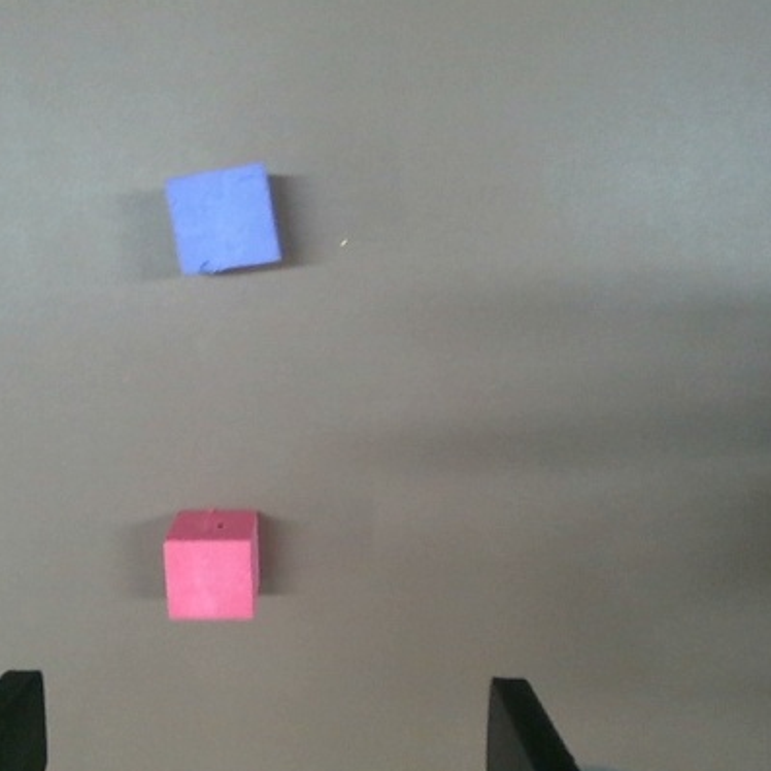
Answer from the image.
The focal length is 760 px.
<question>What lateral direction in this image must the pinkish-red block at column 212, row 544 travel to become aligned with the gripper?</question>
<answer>Right</answer>
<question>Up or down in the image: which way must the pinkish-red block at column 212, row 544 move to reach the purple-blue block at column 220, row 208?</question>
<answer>Up</answer>
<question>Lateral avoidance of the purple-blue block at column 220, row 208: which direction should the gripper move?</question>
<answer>Right</answer>
